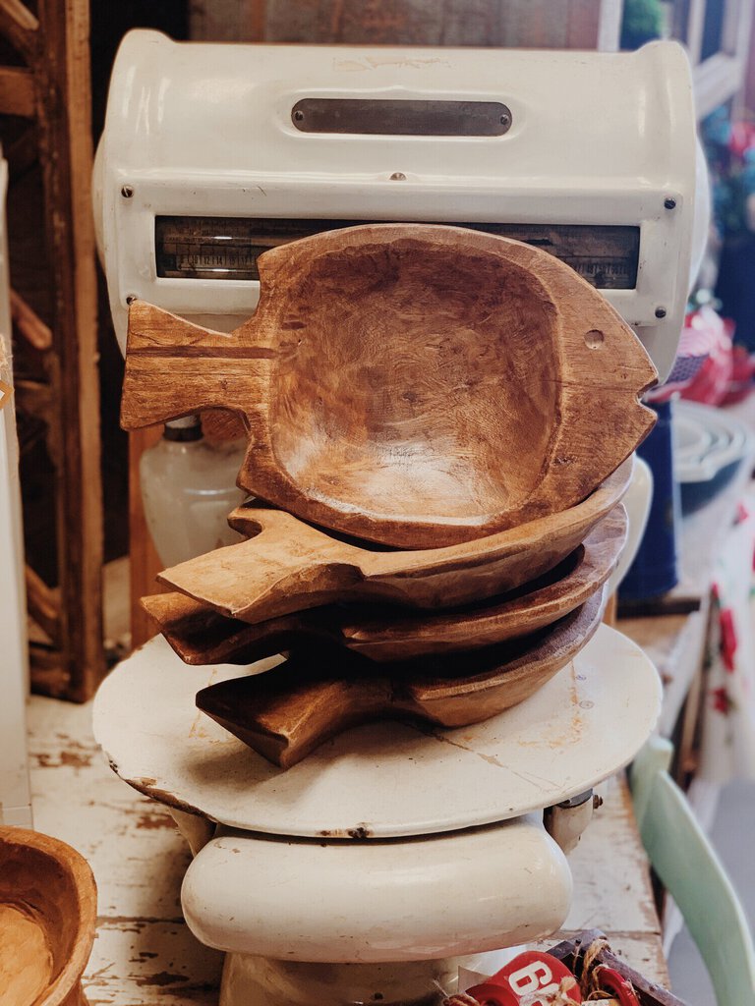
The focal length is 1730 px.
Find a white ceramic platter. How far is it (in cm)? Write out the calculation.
Pixel: (379, 754)
Endpoints: (110, 758), (645, 739)
Span in pixels = √((645 - 110)² + (758 - 739)²) = 535 px
True span ≈ 31.2 cm
Distance from the camera = focal length × true span / span in pixels = 1730 × 31.2 / 535 = 100.9 cm
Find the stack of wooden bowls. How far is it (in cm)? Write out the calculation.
Pixel: (400, 477)
Endpoints: (279, 763), (504, 241)
Span in pixels = √((504 - 279)² + (763 - 241)²) = 568 px
True span ≈ 33.7 cm
Distance from the camera = focal length × true span / span in pixels = 1730 × 33.7 / 568 = 102.6 cm
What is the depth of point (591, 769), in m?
1.00
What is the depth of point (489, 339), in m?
1.09
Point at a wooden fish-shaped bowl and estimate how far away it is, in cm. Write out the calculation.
Pixel: (408, 384)
Endpoints: (126, 368), (641, 392)
Span in pixels = √((641 - 126)² + (392 - 368)²) = 516 px
True span ≈ 31.7 cm
Distance from the camera = focal length × true span / span in pixels = 1730 × 31.7 / 516 = 106.3 cm
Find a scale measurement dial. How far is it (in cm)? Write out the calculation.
Pixel: (267, 233)
Endpoints: (155, 241), (638, 249)
Span in pixels = √((638 - 155)² + (249 - 241)²) = 483 px
True span ≈ 31.5 cm
Distance from the camera = focal length × true span / span in pixels = 1730 × 31.5 / 483 = 112.8 cm
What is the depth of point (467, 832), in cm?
96.9
